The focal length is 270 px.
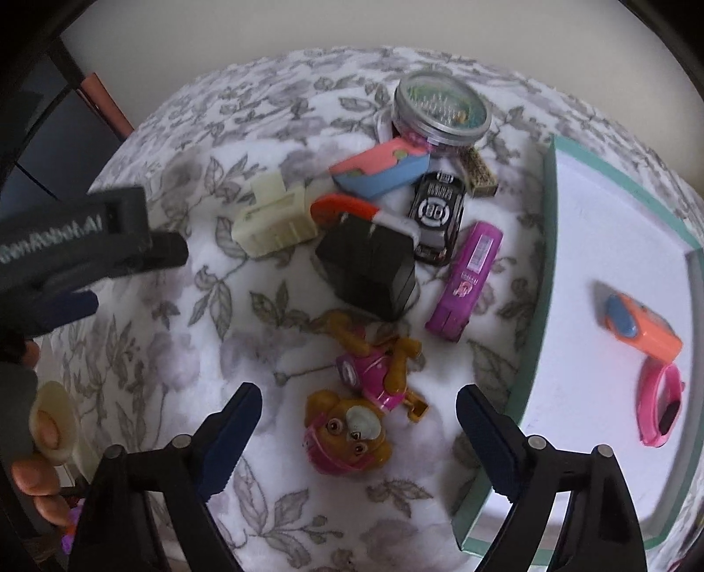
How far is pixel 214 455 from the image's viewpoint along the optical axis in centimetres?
6.6

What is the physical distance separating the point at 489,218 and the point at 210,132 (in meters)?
0.35

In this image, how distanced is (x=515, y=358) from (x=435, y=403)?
5.4 centimetres

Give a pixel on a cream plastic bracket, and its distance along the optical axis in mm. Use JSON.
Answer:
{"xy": [275, 219], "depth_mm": 152}

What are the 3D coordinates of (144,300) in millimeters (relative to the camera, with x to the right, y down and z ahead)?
(-192, -9, 190)

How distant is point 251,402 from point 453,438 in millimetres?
104

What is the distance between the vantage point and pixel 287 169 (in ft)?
0.67

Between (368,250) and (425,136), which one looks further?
(425,136)

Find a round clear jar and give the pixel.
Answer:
(440, 110)

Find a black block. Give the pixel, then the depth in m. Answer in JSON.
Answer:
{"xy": [370, 268], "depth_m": 0.110}

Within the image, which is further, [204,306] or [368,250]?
[204,306]

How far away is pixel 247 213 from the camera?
0.540 feet

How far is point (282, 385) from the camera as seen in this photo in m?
0.15

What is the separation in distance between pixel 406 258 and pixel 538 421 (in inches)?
4.64

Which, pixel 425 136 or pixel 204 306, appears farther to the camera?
pixel 204 306

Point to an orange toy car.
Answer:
(638, 330)

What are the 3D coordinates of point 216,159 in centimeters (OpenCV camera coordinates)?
(-14.9, -16.0, 22.7)

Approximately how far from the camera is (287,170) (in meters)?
0.20

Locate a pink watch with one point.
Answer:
(659, 405)

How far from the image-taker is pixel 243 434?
8.7cm

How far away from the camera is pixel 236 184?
21.2 cm

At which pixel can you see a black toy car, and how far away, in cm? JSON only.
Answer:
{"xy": [437, 215], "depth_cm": 13.9}

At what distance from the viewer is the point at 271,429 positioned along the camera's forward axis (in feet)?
0.47
